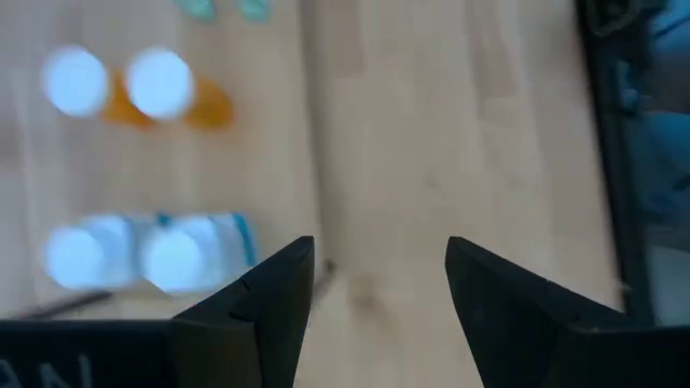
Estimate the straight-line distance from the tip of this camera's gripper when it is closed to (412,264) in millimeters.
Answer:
221

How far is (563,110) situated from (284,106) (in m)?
0.245

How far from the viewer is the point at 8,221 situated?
1.211 feet

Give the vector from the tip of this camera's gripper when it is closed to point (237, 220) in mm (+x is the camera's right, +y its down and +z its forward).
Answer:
(-97, -1, 165)

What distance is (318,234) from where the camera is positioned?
0.936 ft

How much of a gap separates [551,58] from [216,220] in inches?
12.42

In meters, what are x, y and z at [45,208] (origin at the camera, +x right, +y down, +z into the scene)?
(-0.319, 0.012, 0.364)

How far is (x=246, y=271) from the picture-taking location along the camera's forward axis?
265 mm

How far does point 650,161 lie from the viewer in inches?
11.66

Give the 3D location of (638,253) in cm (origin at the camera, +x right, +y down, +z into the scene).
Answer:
(25.1, 4.9, 29.8)

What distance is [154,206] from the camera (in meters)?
0.301

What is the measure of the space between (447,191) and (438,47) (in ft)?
0.434

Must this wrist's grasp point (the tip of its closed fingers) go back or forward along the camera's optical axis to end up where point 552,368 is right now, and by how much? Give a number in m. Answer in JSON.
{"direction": "back", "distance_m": 0.051}

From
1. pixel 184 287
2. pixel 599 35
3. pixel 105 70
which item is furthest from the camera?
pixel 599 35

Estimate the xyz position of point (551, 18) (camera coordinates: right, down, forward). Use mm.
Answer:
(183, -160, 310)

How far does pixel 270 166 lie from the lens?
0.290 meters

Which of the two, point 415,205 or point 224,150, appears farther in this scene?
point 415,205

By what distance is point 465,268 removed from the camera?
9.2 cm

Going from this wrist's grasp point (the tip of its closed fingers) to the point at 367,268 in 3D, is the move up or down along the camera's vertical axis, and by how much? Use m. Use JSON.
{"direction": "down", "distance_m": 0.047}

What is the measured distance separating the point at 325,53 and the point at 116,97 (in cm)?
17.9

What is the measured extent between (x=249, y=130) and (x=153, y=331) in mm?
272

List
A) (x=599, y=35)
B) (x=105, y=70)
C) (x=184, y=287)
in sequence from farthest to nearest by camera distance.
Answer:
(x=599, y=35), (x=105, y=70), (x=184, y=287)

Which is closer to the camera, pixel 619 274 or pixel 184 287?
pixel 184 287

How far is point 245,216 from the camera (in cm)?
29.1

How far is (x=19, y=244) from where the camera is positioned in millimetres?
367

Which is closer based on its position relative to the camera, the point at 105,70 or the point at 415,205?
the point at 105,70

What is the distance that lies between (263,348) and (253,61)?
276 mm
